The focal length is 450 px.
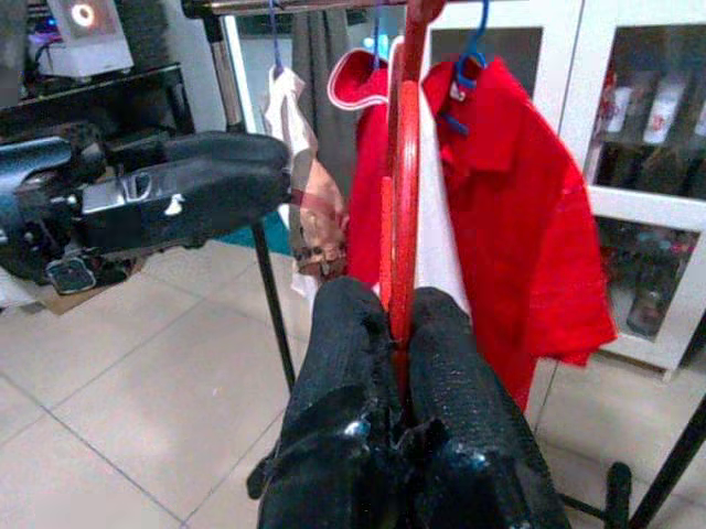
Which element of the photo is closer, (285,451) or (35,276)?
(285,451)

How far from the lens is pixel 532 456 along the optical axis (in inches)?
2.38

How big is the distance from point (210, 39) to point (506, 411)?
0.71 meters

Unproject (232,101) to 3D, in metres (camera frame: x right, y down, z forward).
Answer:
(-0.178, -0.240, 0.669)

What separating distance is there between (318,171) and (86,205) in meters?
0.37

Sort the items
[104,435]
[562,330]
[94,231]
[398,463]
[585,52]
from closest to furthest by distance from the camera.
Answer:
[398,463]
[94,231]
[562,330]
[585,52]
[104,435]

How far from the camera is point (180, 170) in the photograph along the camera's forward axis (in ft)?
0.47

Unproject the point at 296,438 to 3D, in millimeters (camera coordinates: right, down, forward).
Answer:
(-7, 24, 61)

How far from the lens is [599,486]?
0.90 m

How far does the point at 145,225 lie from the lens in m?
0.14

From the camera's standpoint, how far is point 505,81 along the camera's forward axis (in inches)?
15.58

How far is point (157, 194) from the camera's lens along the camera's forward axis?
5.44 inches

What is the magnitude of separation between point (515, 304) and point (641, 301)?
2.701 feet

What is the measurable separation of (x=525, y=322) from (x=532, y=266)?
0.06 metres

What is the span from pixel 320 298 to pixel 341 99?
473mm

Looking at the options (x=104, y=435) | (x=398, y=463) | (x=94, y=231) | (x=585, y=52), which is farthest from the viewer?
(x=104, y=435)

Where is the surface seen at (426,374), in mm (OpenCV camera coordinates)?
(12, 17, 68)

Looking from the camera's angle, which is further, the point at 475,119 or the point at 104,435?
the point at 104,435

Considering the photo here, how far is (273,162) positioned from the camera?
16.4cm

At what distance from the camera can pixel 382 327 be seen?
78 millimetres

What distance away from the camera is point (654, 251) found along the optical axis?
0.98 meters

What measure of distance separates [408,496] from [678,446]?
73.3 cm

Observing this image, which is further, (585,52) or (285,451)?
(585,52)
